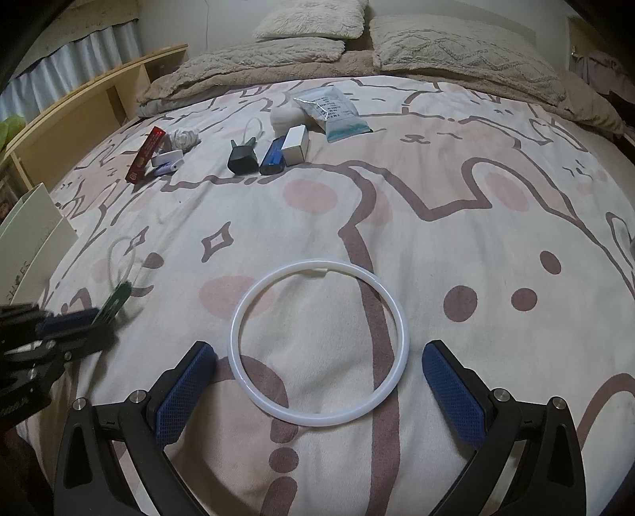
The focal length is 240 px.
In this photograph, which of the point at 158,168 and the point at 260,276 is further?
the point at 158,168

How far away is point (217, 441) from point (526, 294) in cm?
17.2

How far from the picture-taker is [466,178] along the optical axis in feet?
0.58

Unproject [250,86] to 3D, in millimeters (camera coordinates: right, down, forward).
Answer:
(-216, -583, 578)

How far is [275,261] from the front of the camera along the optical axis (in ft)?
0.45

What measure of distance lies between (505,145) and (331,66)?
1.822ft

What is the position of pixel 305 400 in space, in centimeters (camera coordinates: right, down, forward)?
(-0.6, 5.1, 9.0)

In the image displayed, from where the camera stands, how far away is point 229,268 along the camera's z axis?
140mm

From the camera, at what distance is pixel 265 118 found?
317 millimetres

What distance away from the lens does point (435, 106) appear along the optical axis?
1.003 feet

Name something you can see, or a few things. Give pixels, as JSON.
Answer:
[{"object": "white ring", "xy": [317, 267]}, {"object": "wooden shelf", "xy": [78, 114]}, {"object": "pale box", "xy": [35, 237]}]

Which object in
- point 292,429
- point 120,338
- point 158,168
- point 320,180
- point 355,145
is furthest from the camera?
point 158,168

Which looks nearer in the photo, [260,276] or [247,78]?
[260,276]

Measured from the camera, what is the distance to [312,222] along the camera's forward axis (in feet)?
0.51

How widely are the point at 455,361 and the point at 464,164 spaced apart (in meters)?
0.20

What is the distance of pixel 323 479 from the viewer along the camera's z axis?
0.07 meters

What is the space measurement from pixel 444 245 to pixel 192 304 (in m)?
0.15

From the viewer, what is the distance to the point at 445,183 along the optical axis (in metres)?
0.17
